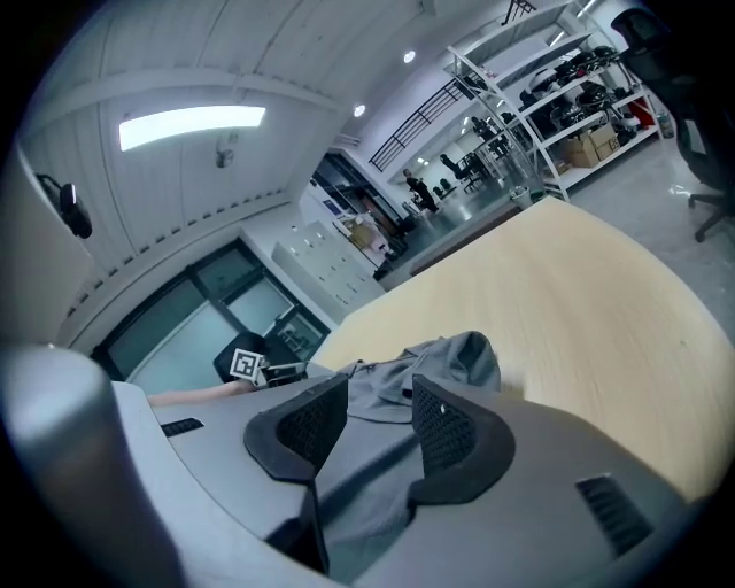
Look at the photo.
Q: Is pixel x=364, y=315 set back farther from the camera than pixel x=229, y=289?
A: no
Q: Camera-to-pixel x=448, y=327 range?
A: 0.32 metres, roughly.
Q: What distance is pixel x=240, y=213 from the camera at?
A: It's roughly 2.12 metres from the lens.
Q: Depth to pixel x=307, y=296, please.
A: It's roughly 2.49 metres from the lens.
